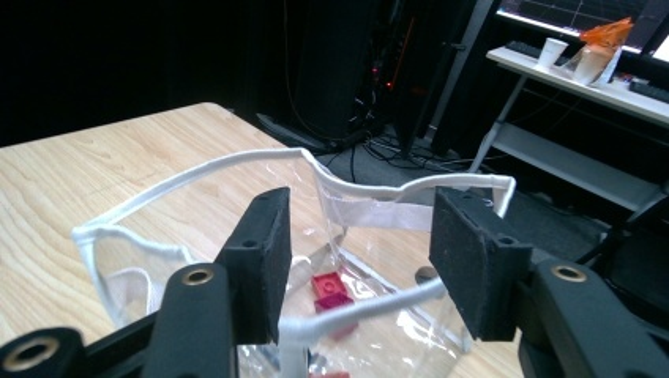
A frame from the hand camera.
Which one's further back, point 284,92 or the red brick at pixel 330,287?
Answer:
Point 284,92
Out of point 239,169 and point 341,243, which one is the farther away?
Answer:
Point 239,169
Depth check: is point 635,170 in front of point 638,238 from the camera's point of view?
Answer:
No
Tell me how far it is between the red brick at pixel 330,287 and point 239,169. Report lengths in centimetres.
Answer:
25.4 cm
